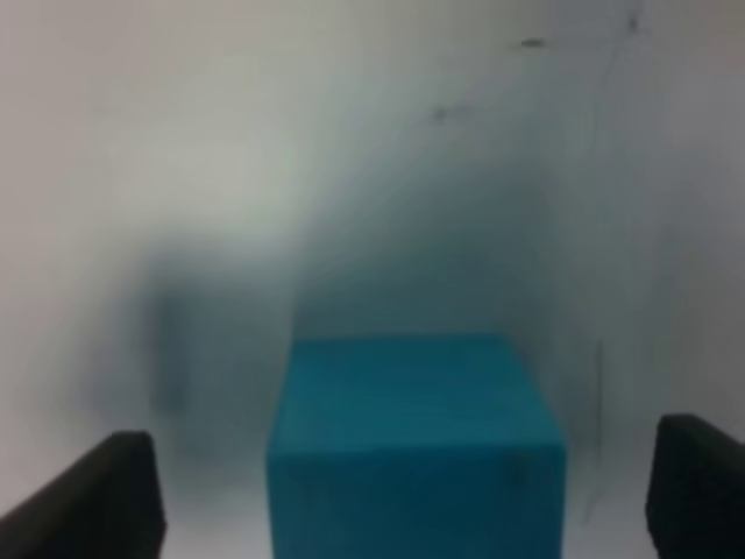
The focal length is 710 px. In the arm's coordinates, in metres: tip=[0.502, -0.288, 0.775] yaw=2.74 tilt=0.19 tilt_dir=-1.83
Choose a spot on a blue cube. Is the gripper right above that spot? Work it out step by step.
Blue cube: at (417, 447)
Going straight down, the gripper lands at: (389, 457)
Offset right in the picture: about 0.003 m
Offset up in the picture: about 0.012 m
Picture right, in the arm's axes = (cos(yaw), sin(yaw)) = (cos(2.74), sin(2.74)) = (-0.920, 0.391)
Picture up, in the arm's axes = (-sin(yaw), cos(yaw)) = (-0.391, -0.920)
Move = offset right * picture right + offset up * picture up = 0.003 * (-0.920, 0.391) + 0.012 * (-0.391, -0.920) = (-0.007, -0.010) m
Goal = tip + move = (0.502, -0.288) + (-0.007, -0.010) = (0.495, -0.298) m
Distance to move = sqrt((-0.007)^2 + (-0.010)^2) = 0.012 m
Lined up (within 0.02 m)? 0.012 < 0.02, so yes
